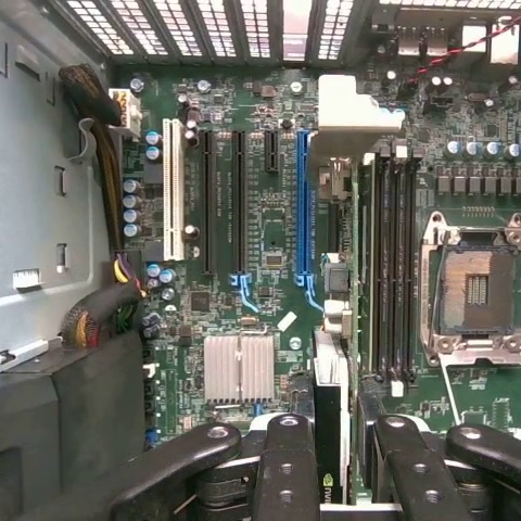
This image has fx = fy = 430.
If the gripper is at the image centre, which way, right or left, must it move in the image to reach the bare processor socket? right
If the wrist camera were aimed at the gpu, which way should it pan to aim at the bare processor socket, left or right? right
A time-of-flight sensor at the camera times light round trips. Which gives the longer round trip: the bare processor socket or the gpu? the bare processor socket
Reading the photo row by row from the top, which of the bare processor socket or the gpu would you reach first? the bare processor socket
